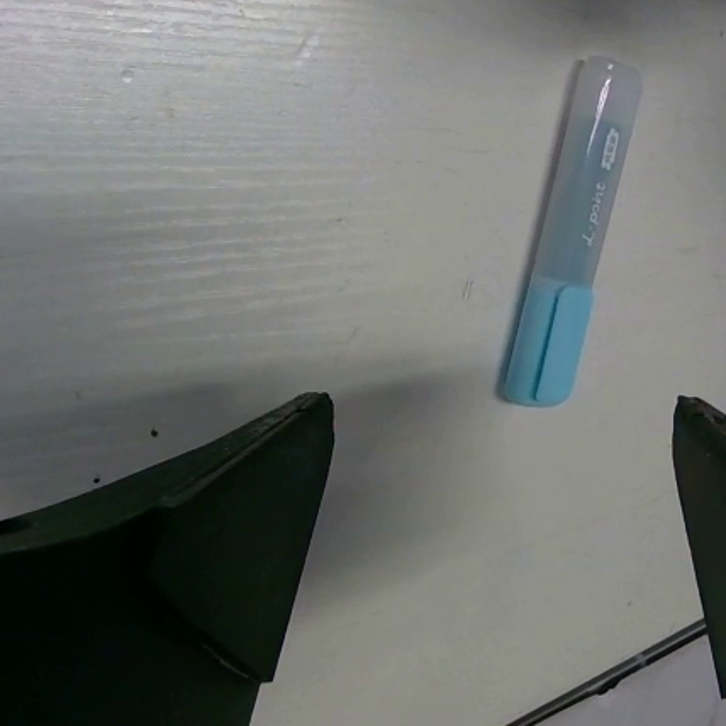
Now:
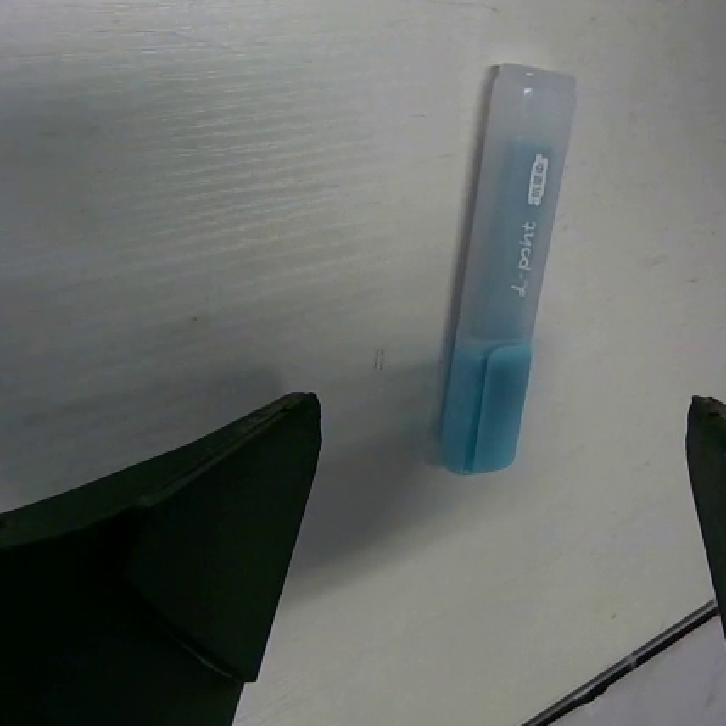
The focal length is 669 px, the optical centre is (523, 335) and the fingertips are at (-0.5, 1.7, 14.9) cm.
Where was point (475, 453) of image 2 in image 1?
[540, 384]
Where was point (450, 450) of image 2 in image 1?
[516, 381]
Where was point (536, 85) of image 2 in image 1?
[614, 75]
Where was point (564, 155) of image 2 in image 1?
[630, 133]
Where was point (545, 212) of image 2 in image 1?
[613, 177]
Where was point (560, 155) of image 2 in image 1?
[627, 134]
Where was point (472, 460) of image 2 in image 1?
[536, 390]
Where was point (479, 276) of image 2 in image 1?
[555, 224]
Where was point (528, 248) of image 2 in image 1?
[598, 205]
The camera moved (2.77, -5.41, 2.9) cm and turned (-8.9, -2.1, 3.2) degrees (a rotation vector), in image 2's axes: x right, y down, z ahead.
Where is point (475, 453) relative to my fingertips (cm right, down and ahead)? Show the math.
Match in image 1: (540, 384)
Lens distortion: small
Without the rotation = (540, 384) rotated by (8.9, 2.1, -3.2) degrees = (564, 278)
Parallax in y = 278 − 453 = -175 px
Pixels from centre = 278 − 335 = -57 px
Depth = (focal length × move down − pixels from centre × move ahead) ÷ parallax = (669 × (-5.41) − (-57) × 2.9) ÷ (-175) = (-3619.29 − (-165.3)) ÷ (-175) = -3453.99 ÷ (-175) = 19.7 cm
Right of the camera = (x − centre x) × depth ÷ focal length = (475 − 523) × 19.7 ÷ 669 = -1.4 cm
Down from the camera = (y − centre y) × depth ÷ focal length = (453 − 335) × 19.7 ÷ 669 = 3.5 cm
Offset = (right, down, depth) − fingertips = (-1.4, 3.5, 19.7) − (-0.5, 1.7, 14.9) = (-0.9, 1.8, 4.8) cm
Between the fingers? no
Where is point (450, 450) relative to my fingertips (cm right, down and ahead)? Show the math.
Match in image 1: (516, 381)
Lens distortion: small
Without the rotation = (516, 381) rotated by (8.9, 2.1, -3.2) degrees = (540, 277)
Parallax in y = 277 − 450 = -173 px
Pixels from centre = 277 − 335 = -58 px
Depth = (focal length × move down − pixels from centre × move ahead) ÷ parallax = (669 × (-5.41) − (-58) × 2.9) ÷ (-173) = (-3619.29 − (-168.2)) ÷ (-173) = -3451.09 ÷ (-173) = 19.9 cm
Right of the camera = (x − centre x) × depth ÷ focal length = (450 − 523) × 19.9 ÷ 669 = -2.2 cm
Down from the camera = (y − centre y) × depth ÷ focal length = (450 − 335) × 19.9 ÷ 669 = 3.4 cm
Offset = (right, down, depth) − fingertips = (-2.2, 3.4, 19.9) − (-0.5, 1.7, 14.9) = (-1.7, 1.7, 5.0) cm
Between the fingers? no
